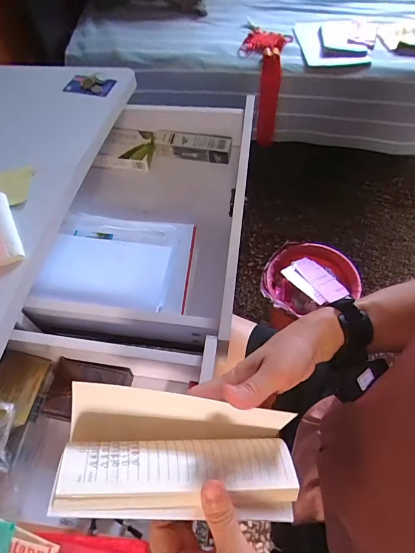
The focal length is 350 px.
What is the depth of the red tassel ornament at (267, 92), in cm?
121.0
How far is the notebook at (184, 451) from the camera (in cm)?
31.2
